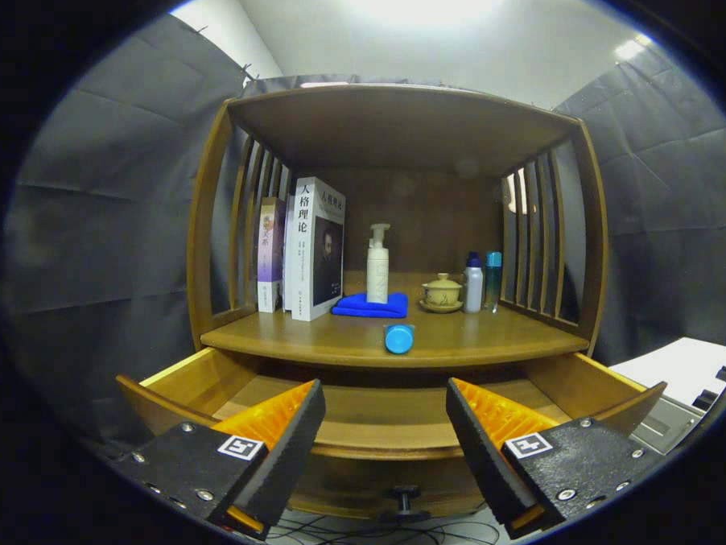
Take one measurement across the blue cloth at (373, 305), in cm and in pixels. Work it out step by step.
Physical span ≈ 13.4 cm
Edges: (336, 305), (407, 305)
Span in the image = 407 - 336 = 71 px
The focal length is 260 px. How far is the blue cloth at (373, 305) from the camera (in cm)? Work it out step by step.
Depth = focal length * physical span / span in the image = 260 * 13.4 / 71 = 49.1 cm
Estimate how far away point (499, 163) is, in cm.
51.1
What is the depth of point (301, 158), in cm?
52.7
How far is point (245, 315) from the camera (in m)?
0.407
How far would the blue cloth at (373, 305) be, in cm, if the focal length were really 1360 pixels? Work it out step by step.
Depth = focal length * physical span / span in the image = 1360 * 13.4 / 71 = 256.7 cm
